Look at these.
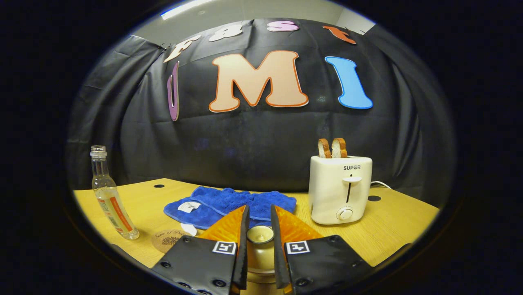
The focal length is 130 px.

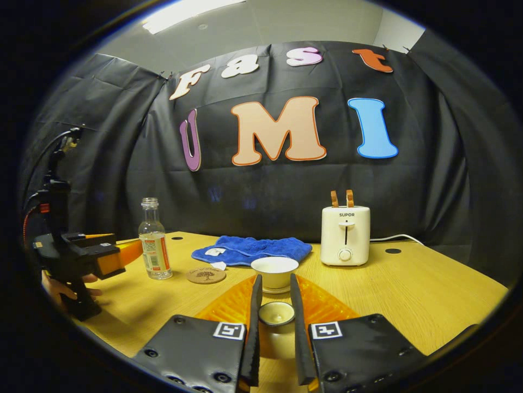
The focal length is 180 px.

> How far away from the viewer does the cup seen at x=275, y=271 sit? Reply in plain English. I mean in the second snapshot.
The camera is 11.2 inches from the cup seen at x=275, y=271.
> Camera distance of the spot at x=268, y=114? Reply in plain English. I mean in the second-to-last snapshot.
The depth is 17.7 inches.
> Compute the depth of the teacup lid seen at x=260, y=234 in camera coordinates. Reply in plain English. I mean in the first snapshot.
Roughly 3.7 inches.
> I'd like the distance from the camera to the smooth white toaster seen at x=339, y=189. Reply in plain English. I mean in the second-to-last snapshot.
Close to 8.3 inches.
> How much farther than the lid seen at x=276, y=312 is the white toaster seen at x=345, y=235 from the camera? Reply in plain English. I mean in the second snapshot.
The white toaster seen at x=345, y=235 is farther by 10.9 inches.
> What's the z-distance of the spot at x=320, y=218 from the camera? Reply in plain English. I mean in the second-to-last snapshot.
Maybe 9.1 inches.
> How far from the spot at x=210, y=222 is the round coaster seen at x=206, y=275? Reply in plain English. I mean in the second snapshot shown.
Close to 18.7 inches.
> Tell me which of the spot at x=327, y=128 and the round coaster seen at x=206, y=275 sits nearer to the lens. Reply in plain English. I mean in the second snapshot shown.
The round coaster seen at x=206, y=275.
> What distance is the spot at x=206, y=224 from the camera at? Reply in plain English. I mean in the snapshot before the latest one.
The camera is 9.1 inches from the spot at x=206, y=224.
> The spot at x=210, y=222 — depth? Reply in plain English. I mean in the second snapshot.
Somewhere near 31.9 inches.
